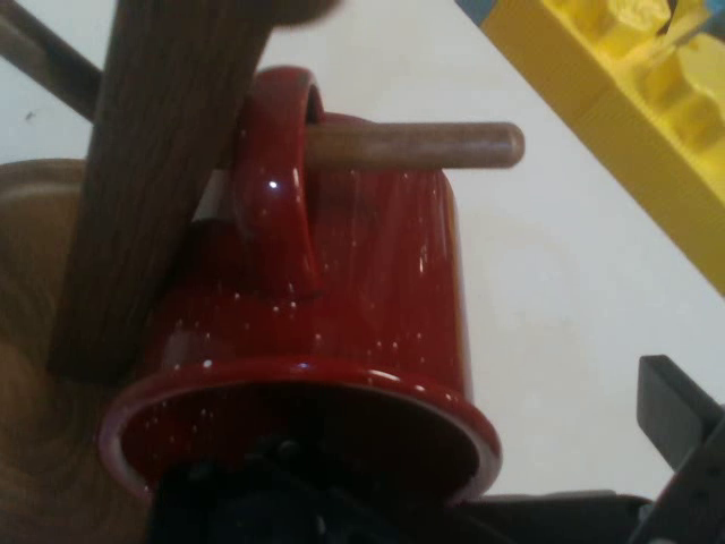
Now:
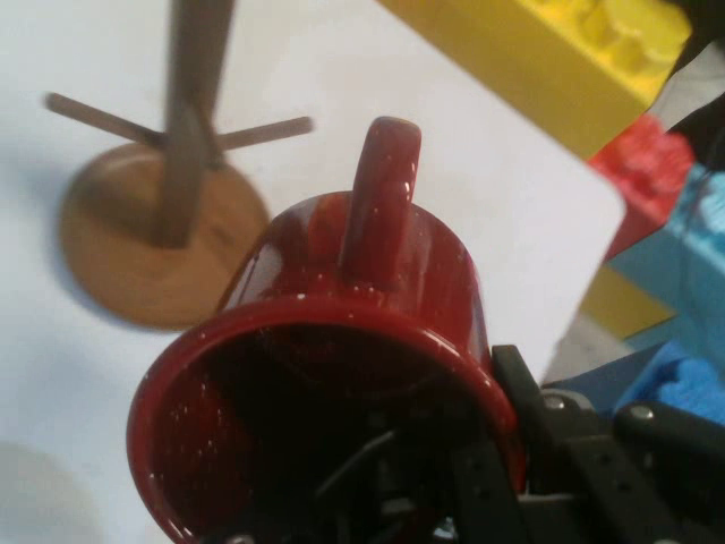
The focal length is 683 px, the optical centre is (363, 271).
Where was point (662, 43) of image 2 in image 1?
out of view
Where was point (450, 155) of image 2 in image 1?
[568, 315]
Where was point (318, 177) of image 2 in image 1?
hidden
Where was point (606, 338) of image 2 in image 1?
out of view
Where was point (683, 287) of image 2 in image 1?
out of view
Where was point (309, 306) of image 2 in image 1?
moved
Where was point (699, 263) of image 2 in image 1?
out of view
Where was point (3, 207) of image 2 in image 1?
out of view
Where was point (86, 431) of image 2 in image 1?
out of view
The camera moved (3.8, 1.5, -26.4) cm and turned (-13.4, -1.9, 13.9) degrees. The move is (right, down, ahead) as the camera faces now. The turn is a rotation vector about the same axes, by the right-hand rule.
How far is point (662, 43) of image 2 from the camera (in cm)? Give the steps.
Match in image 1: out of view, so can't triangulate
Estimated depth ≈ 78.4 cm
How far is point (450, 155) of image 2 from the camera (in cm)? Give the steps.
Match in image 1: (568, 315)
Lens distortion: small
Corrected for the turn = (568, 315) rotated by (13.4, 1.9, -13.9) degrees = (582, 100)
Disparity in x = 582 − 450 = 132 px
Pixels from centre = 582 − 363 = 219 px
Depth = (focal length × move right − pixels from centre × move ahead) ÷ disparity = (683 × 3.8 − 219 × (-26.4)) ÷ 132 = (2595.4 − (-5781.6)) ÷ 132 = 8377 ÷ 132 = 63.5 cm
